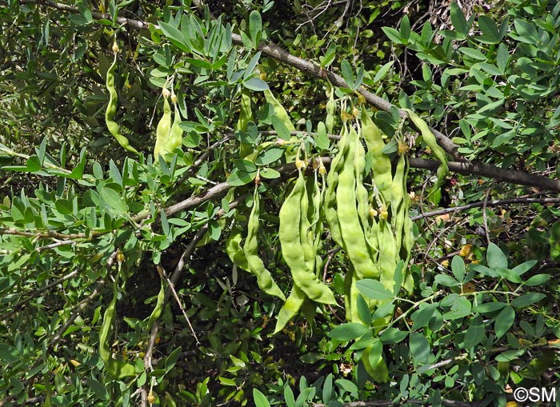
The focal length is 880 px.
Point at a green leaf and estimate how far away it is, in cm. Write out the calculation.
Position in the image: (348, 332)
Opposite edges: (328, 335), (369, 329)
Size in pixels = sqrt((369 - 328)^2 + (335 - 329)^2) = 41 px
True size ≈ 3.7 cm
Depth = focal length * true size / size in pixels = 880 * 3.7 / 41 = 79.4 cm
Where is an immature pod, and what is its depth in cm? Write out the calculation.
Position in the image: (352, 217)
Opposite edges: (350, 127), (362, 277)
Size in pixels = sqrt((362 - 350)^2 + (277 - 127)^2) = 150 px
True size ≈ 14.2 cm
Depth = focal length * true size / size in pixels = 880 * 14.2 / 150 = 83.3 cm
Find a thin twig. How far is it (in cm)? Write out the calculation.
Position in the image: (178, 301)
Opposite edges: (159, 265), (199, 344)
Size in pixels = sqrt((199 - 159)^2 + (344 - 265)^2) = 89 px
True size ≈ 9.8 cm
Depth = focal length * true size / size in pixels = 880 * 9.8 / 89 = 96.9 cm
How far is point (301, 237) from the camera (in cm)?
85.5
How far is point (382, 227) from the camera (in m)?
0.849
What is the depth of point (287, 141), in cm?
86.7
